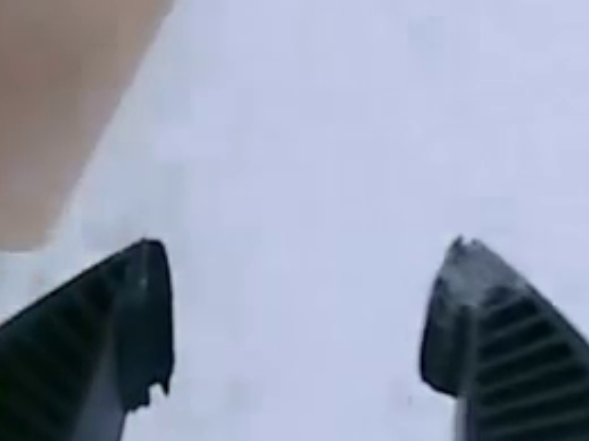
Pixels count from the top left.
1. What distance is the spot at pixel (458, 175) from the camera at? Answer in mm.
About 248 mm.
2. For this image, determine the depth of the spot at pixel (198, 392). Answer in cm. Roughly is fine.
Maybe 24 cm.
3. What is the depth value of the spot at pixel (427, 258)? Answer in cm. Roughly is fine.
Maybe 25 cm.
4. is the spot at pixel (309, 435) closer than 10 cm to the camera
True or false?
False
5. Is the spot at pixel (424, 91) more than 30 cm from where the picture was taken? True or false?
False
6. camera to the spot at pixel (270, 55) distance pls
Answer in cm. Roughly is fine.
The depth is 23 cm.
